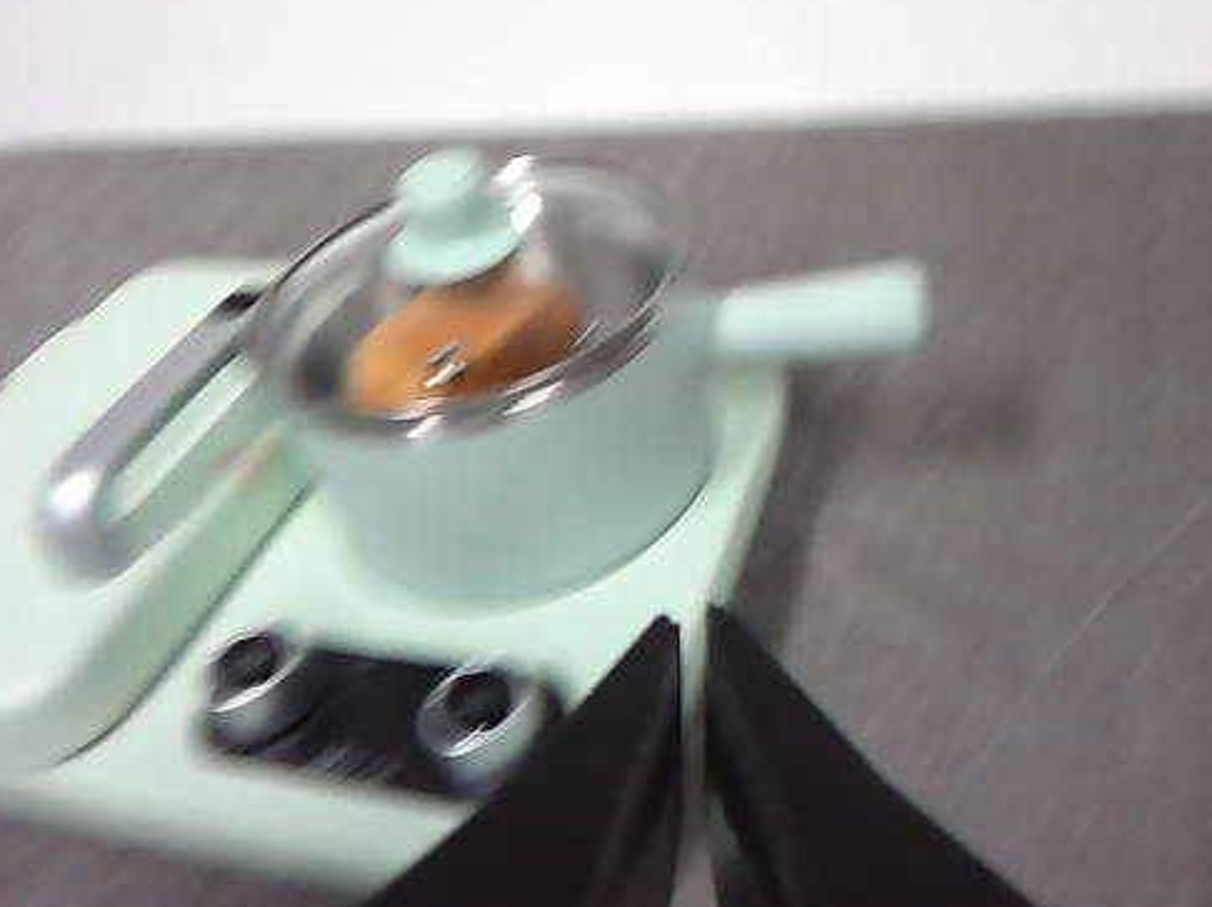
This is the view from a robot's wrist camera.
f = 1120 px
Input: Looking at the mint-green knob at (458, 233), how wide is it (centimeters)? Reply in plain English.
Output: Close to 4.1cm.
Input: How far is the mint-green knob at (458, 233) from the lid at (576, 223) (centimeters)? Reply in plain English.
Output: Looks like 6.9cm.
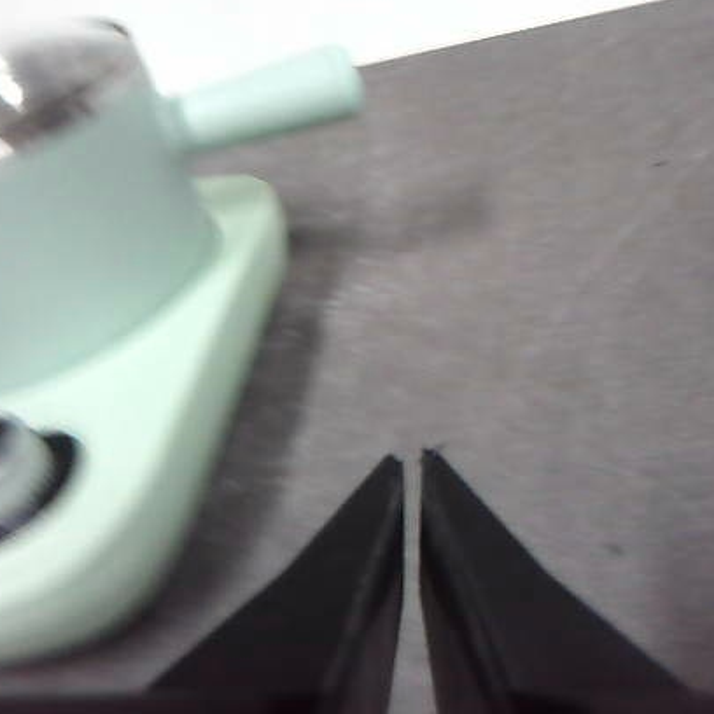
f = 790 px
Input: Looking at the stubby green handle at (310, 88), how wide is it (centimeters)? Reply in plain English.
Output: Close to 2.7cm.
